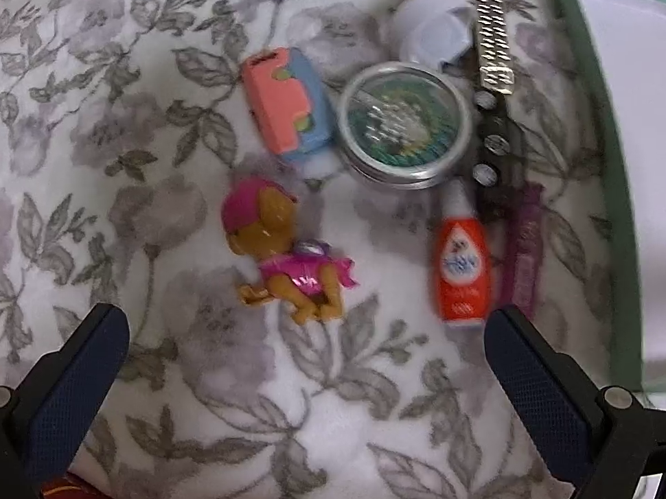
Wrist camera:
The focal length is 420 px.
Can you estimate how wide the round tin actually is (mm)?
=> 69 millimetres
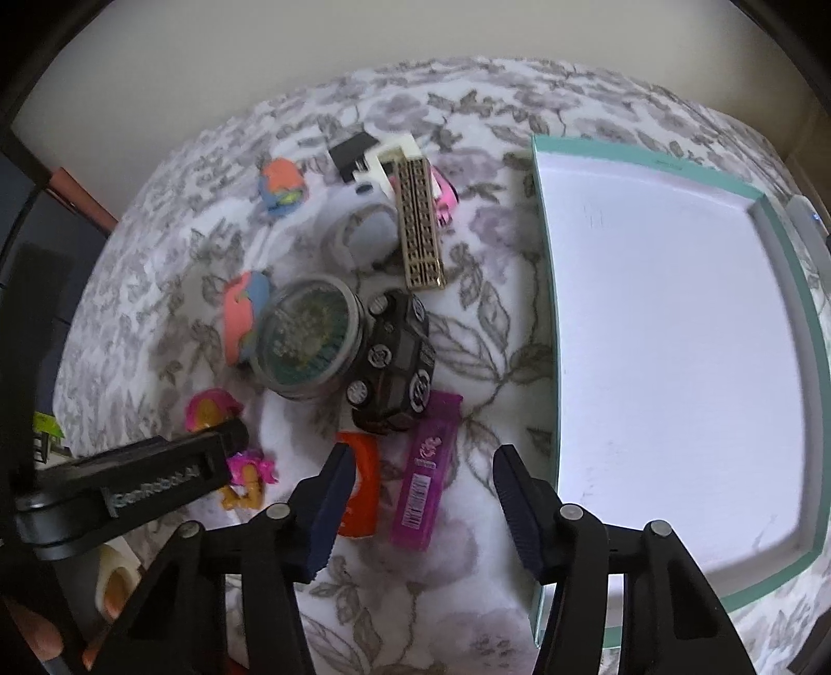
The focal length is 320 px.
Can you estimate how wide the purple tube actually is (mm)?
=> 18 millimetres
